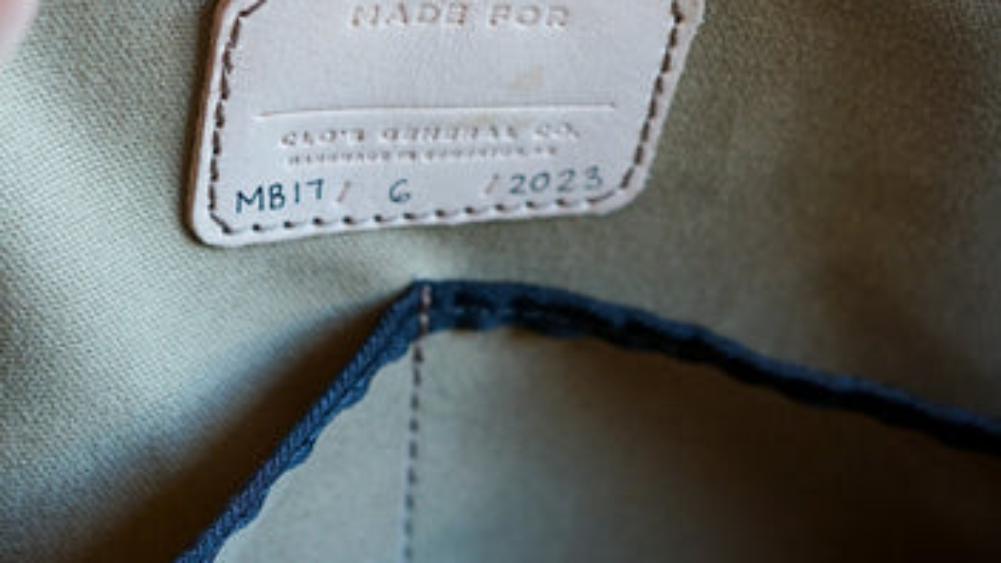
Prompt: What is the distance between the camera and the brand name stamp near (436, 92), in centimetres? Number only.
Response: 33.7

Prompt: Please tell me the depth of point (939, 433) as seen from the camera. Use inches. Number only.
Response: 14.4

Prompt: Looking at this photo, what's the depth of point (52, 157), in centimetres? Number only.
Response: 33.0

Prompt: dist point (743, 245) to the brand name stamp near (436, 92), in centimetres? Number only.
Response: 5.6

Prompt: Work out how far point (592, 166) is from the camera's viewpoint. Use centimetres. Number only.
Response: 35.2

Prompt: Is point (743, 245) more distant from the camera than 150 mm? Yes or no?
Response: Yes.

